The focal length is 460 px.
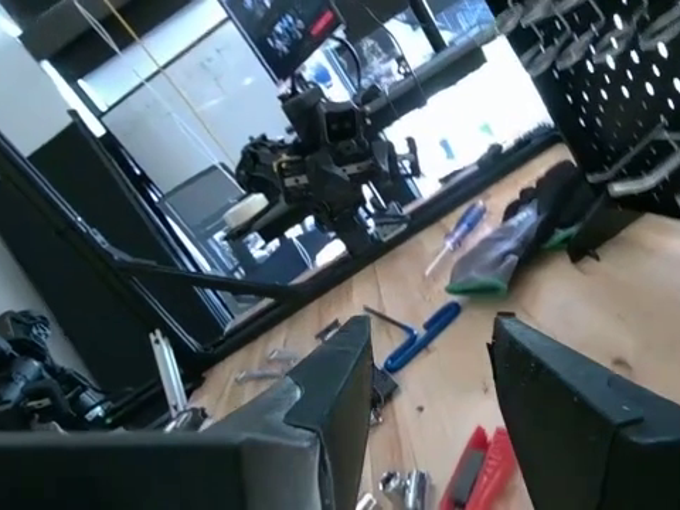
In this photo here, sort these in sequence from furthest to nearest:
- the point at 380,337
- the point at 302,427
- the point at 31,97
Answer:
the point at 31,97, the point at 380,337, the point at 302,427

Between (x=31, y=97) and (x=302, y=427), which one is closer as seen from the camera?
(x=302, y=427)

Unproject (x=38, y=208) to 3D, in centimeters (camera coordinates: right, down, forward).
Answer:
(-44.1, -6.8, 72.8)

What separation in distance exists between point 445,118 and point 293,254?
1075mm

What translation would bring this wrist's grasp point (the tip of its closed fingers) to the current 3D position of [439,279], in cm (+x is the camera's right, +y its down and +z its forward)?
(10.2, 1.2, 45.7)

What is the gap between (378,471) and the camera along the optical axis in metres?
0.36

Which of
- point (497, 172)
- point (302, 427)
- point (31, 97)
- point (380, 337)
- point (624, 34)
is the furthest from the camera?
point (31, 97)

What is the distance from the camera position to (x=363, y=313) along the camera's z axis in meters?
0.63

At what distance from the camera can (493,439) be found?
290 millimetres

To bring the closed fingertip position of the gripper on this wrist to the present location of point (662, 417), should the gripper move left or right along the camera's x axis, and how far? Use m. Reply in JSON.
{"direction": "right", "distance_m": 0.019}

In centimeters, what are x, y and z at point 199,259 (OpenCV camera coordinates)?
(-89.8, 3.2, 308.4)

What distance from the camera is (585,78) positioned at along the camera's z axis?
1.105 feet

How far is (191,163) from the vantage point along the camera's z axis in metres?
2.96

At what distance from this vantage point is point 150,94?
290.3 cm

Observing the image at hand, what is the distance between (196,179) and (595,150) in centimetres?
282.1

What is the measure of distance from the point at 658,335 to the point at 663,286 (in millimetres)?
53

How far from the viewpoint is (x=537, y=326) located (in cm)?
37.7

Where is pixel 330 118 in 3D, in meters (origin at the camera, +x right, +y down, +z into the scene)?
(-0.010, -0.172, 0.585)

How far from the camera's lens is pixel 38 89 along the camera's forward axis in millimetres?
2804

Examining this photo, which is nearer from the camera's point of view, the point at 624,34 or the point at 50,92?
the point at 624,34

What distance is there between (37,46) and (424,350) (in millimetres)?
3310

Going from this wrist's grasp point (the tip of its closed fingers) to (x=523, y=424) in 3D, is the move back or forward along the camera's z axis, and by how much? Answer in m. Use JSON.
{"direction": "back", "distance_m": 0.025}

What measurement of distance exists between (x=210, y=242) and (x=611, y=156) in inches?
115.22

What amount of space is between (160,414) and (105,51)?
2.72 metres

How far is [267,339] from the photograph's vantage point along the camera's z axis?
783 mm

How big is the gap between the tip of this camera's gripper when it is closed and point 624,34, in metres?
0.28

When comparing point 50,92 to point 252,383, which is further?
point 50,92
